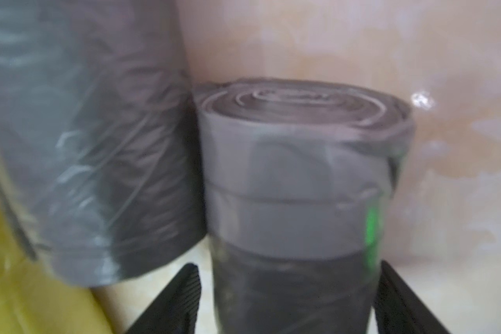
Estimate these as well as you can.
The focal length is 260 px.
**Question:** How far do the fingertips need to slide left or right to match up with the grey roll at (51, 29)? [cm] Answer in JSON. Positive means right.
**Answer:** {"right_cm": -4.2}

